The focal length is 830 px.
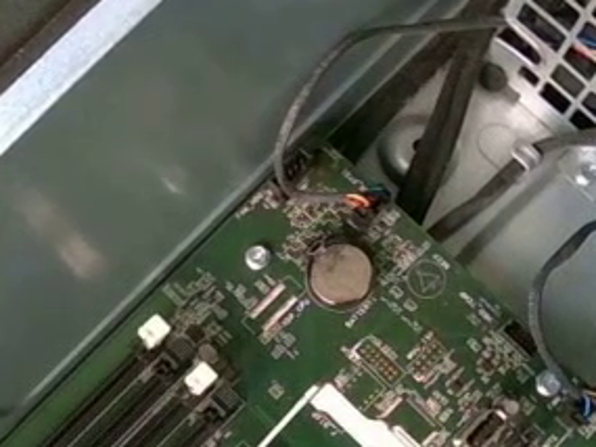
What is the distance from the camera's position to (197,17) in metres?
0.166

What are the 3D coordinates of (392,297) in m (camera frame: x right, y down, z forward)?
(0.030, 0.024, 0.266)

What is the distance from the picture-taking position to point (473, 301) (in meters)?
0.265

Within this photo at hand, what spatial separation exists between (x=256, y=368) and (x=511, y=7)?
13.7 cm

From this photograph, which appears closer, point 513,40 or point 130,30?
point 130,30

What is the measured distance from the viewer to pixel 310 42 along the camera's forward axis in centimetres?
22.4

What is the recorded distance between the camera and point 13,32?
0.418 feet

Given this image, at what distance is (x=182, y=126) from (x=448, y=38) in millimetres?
137

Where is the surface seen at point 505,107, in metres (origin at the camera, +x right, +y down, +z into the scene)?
(0.072, -0.040, 0.298)

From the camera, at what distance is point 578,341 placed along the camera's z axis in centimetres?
27.3

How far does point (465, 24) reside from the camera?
272mm

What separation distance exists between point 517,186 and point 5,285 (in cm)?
17.8

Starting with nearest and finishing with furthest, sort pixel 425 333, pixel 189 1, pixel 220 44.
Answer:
pixel 189 1
pixel 220 44
pixel 425 333

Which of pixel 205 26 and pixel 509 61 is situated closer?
pixel 205 26

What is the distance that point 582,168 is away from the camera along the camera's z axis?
0.287 m

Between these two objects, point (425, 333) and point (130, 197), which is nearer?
point (130, 197)

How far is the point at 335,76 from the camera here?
0.857 ft

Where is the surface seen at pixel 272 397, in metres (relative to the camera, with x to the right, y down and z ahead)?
(-0.008, 0.055, 0.259)

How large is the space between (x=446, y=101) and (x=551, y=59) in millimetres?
37

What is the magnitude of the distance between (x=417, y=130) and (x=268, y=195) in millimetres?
59

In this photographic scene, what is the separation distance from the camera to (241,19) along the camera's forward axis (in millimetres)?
182

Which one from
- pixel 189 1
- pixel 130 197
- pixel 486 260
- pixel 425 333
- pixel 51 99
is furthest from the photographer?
pixel 486 260
